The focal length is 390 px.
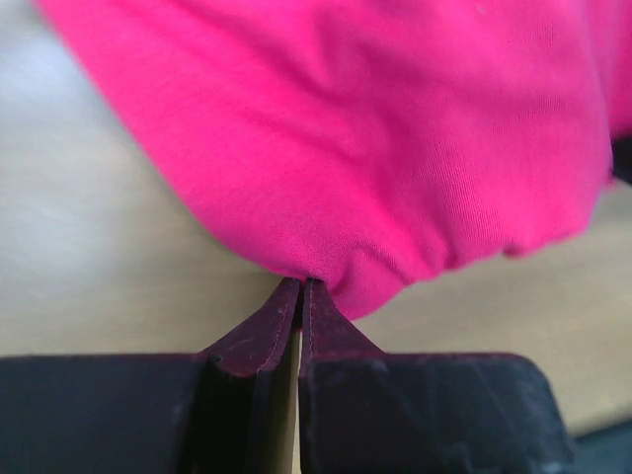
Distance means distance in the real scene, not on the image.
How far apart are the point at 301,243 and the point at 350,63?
61 mm

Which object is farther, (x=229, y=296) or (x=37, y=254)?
(x=229, y=296)

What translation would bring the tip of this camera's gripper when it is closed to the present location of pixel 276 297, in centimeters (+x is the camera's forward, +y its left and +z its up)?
(-3.1, 0.7, -0.1)

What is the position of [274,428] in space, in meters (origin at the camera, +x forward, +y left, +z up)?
(0.070, 0.008, -0.034)

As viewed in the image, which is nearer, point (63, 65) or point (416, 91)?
point (63, 65)

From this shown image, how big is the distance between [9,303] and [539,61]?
18.7 cm

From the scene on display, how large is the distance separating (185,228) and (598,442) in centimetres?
29.4

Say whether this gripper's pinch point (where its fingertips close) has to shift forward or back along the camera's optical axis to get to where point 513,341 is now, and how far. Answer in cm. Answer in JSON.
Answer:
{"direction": "forward", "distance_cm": 5.9}

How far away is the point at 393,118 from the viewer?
0.13 m

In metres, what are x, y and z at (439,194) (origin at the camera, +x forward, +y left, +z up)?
(0.136, -0.043, 0.017)

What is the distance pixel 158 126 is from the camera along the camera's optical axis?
12.0 cm

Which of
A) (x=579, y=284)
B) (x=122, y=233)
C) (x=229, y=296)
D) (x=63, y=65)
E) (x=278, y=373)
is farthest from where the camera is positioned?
(x=579, y=284)

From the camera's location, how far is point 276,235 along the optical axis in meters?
0.14

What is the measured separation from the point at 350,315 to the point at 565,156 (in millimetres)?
97

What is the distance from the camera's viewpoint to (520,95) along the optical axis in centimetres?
12.7

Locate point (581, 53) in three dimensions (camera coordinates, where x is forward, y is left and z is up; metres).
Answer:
(0.124, -0.085, 0.061)

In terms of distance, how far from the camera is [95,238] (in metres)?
0.12

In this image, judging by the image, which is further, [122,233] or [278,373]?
[122,233]

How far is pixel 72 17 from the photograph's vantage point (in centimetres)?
10.1

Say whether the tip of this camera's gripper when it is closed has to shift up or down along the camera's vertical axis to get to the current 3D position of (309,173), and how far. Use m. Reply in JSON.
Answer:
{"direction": "up", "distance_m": 0.040}

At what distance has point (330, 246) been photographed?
139 millimetres

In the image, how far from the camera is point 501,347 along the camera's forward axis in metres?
0.20

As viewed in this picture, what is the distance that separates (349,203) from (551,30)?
8.4 cm

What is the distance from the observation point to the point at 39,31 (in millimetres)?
98

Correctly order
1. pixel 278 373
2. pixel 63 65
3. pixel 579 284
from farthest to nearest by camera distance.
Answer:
pixel 579 284 → pixel 63 65 → pixel 278 373

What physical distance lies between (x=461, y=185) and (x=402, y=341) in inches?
3.23

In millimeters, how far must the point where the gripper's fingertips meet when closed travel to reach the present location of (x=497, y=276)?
97
